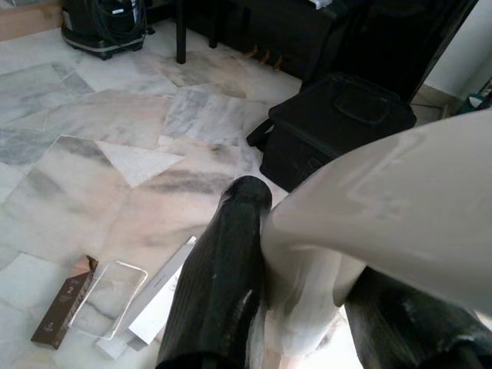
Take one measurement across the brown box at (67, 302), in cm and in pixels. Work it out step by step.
Physical size: about 5.3 cm
Opposite edges: (56, 296), (77, 307)
Size in pixels = sqrt((77 - 56)^2 + (307 - 296)^2) = 24 px
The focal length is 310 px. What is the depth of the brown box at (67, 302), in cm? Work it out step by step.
Distance from the camera = focal length * physical size / size in pixels = 310 * 5.3 / 24 = 68.5 cm
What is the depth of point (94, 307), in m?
0.716
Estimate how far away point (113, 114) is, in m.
1.173
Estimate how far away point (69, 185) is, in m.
0.927
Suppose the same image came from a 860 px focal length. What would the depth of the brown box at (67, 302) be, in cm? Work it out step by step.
Distance from the camera = focal length * physical size / size in pixels = 860 * 5.3 / 24 = 189.9 cm
